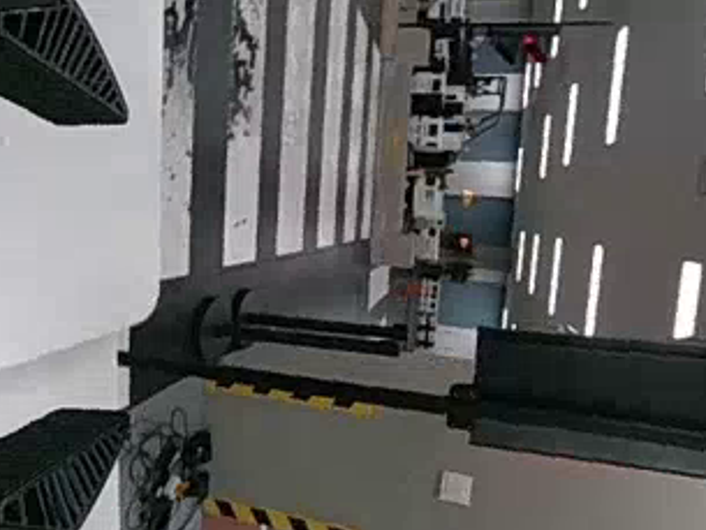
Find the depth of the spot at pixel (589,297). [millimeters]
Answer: It's roughly 6059 mm from the lens.
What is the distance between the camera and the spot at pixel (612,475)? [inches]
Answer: 77.7 in from the camera.
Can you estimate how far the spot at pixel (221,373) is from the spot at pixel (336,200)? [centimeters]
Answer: Roughly 323.0 cm.
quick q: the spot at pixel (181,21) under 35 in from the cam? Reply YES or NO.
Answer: NO
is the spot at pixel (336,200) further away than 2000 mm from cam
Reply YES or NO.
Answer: YES
